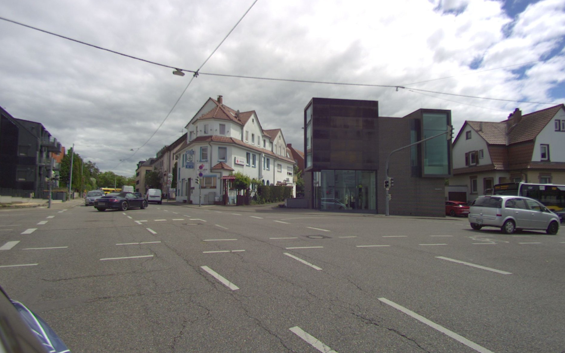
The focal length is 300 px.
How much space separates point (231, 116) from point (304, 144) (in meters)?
14.6

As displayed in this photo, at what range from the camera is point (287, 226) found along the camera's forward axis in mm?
12529

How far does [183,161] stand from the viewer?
42.8 meters

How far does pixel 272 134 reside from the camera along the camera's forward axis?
166 ft

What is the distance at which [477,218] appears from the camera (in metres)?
12.6

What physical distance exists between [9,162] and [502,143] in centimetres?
5653

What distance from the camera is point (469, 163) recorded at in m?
34.3

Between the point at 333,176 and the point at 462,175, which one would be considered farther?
the point at 333,176

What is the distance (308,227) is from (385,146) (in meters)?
18.5

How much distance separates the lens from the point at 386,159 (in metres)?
27.5

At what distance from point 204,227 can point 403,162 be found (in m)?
22.0

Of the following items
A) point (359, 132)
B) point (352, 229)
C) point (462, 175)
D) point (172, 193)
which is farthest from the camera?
point (172, 193)

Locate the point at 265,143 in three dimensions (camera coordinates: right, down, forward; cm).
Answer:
(-271, -497, 4673)

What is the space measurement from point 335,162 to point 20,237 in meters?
21.8

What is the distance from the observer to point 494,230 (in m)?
12.4

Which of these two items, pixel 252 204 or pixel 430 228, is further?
pixel 252 204

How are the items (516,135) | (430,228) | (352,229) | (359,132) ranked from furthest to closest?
(516,135), (359,132), (430,228), (352,229)

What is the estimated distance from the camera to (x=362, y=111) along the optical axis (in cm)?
2700

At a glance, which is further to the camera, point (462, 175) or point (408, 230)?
point (462, 175)

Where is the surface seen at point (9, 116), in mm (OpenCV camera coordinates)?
(-33891, -7191, 36597)

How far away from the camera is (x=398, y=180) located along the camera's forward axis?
27.5 metres

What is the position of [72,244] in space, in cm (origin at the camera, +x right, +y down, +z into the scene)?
(-523, 163, 737)

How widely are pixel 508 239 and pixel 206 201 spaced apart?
29.6 meters
